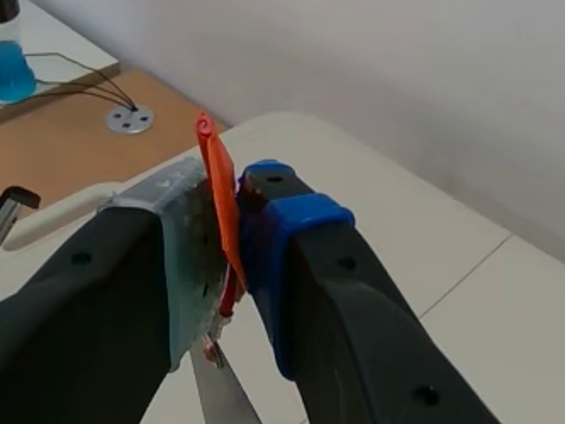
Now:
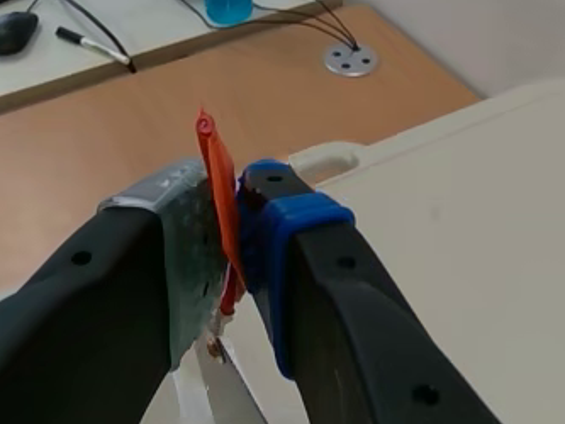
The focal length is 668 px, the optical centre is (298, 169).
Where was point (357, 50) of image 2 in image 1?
[135, 110]
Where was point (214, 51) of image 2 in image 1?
[4, 126]
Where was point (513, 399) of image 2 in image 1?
[235, 338]
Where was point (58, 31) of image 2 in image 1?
out of view
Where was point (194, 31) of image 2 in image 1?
out of view
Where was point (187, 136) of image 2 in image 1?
out of view
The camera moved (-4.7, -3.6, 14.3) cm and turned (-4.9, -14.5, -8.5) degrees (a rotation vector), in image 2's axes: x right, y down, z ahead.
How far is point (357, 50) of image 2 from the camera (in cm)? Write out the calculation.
Same point in image 1: (135, 110)
Lens distortion: small
Without the rotation = (135, 110) rotated by (4.9, 14.5, 8.5) degrees = (320, 43)
Shift in x = 320 - 357 = -37 px
Pixels from centre = 320 - 298 = 22 px
Depth = (focal length * move right - pixels from centre * move ahead) / shift = (668 * (-4.7) - 22 * 14.3) / (-37) = (-3139.6 - 314.6) / (-37) = -3454.2 / (-37) = 93.4 cm
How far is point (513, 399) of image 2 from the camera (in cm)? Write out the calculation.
Same point in image 1: (235, 338)
Lens distortion: small
Without the rotation = (235, 338) rotated by (4.9, 14.5, 8.5) degrees = (384, 280)
Shift in x = 384 - 513 = -129 px
Pixels from centre = 384 - 298 = 86 px
Depth = (focal length * move right - pixels from centre * move ahead) / shift = (668 * (-4.7) - 86 * 14.3) / (-129) = (-3139.6 - 1229.8) / (-129) = -4369.4 / (-129) = 33.9 cm
